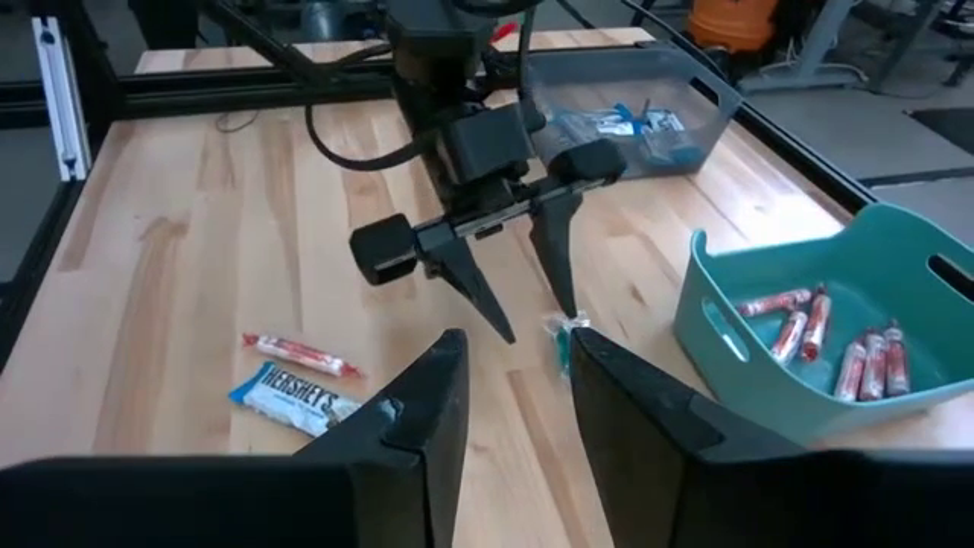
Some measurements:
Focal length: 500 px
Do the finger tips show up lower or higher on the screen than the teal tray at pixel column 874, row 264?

The finger tips are lower in the image.

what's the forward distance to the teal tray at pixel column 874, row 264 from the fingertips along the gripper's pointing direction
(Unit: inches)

10.8 inches from the fingertips.

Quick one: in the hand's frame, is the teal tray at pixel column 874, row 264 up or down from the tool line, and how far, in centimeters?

Move 7.8 centimeters down.

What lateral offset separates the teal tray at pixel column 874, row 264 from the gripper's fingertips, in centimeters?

29.9 centimeters to the right or so.

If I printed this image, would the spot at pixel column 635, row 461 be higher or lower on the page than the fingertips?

The spot at pixel column 635, row 461 is lower in the image.

